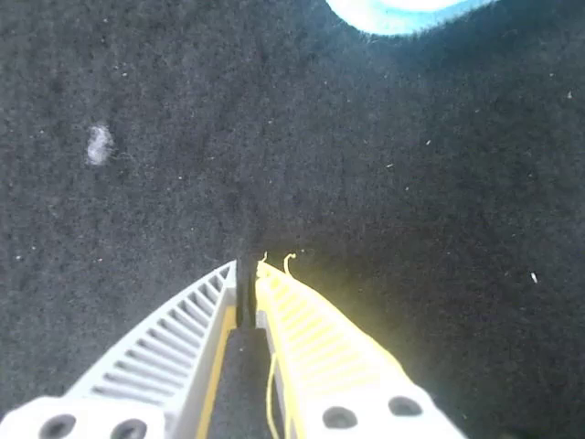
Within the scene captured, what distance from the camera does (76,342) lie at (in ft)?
0.47

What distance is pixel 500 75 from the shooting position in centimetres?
14.8

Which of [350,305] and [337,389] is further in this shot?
[350,305]

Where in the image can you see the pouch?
(402, 12)

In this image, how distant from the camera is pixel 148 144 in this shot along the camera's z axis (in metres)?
0.15

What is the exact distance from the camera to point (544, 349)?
0.14 meters

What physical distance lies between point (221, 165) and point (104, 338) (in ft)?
0.24

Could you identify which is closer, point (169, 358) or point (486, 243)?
point (169, 358)

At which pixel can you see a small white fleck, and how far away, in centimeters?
(99, 143), 15.2 centimeters

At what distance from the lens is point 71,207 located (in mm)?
150

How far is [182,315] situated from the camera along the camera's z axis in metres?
0.10

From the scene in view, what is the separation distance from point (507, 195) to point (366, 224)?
0.162 ft

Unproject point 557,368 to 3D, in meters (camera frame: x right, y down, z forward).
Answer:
(0.092, 0.051, 0.139)

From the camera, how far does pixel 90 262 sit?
14.8cm

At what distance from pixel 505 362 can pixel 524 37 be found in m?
0.11

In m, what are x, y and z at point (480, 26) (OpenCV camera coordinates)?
(0.072, -0.068, 0.150)

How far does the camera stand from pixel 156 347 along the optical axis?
0.299ft

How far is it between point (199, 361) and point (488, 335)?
10.2 cm
